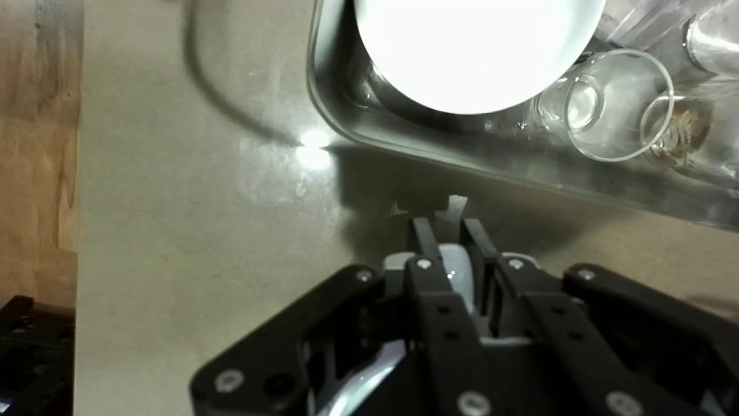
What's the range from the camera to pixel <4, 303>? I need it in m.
around 1.292 m
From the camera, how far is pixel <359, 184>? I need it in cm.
around 20.0 cm
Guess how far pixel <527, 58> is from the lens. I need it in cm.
around 28.5 cm
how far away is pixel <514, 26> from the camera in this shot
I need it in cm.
around 28.4 cm
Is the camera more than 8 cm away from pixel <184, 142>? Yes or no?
yes
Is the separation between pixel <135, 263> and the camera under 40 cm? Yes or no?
yes
